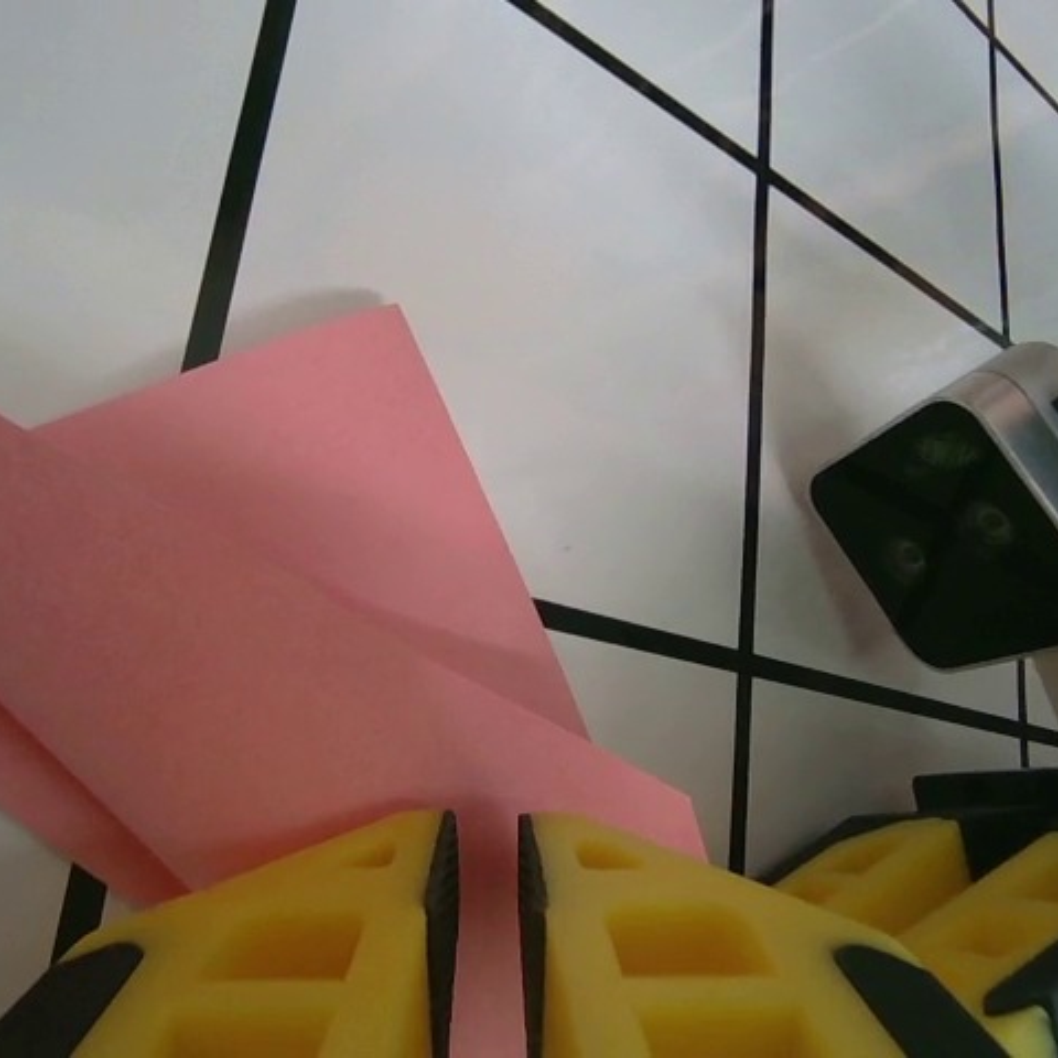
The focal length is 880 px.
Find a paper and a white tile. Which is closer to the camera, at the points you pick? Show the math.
Paper: pixel (247, 721), depth ≈ 9.1 cm
White tile: pixel (463, 170), depth ≈ 13.1 cm
Depths: 9.1 < 13.1
Answer: paper
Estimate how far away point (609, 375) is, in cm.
14.2
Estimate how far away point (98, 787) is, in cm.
8.5
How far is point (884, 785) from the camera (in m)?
0.17
